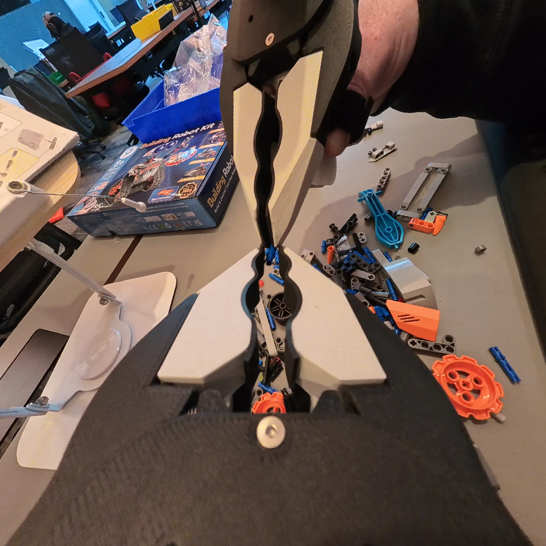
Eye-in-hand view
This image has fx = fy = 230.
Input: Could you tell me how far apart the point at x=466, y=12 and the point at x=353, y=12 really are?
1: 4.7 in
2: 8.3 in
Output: 1
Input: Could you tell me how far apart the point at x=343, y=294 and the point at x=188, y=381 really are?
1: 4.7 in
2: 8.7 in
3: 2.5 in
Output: 3
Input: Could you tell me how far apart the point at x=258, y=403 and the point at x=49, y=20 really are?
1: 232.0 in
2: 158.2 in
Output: 2
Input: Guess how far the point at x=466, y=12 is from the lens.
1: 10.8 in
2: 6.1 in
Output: 2
